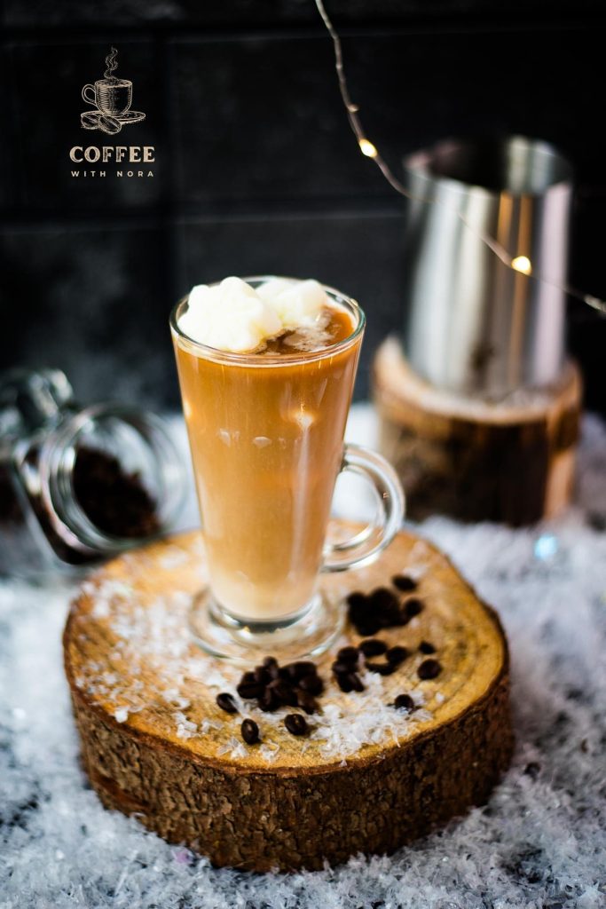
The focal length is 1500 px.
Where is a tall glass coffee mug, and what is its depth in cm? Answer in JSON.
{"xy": [274, 490], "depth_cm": 57.2}
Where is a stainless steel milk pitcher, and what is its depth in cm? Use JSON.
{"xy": [471, 280], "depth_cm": 73.2}
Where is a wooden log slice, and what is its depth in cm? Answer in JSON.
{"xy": [286, 773], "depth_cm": 53.9}
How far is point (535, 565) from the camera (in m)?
0.746
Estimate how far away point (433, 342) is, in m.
0.759
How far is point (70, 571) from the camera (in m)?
0.711
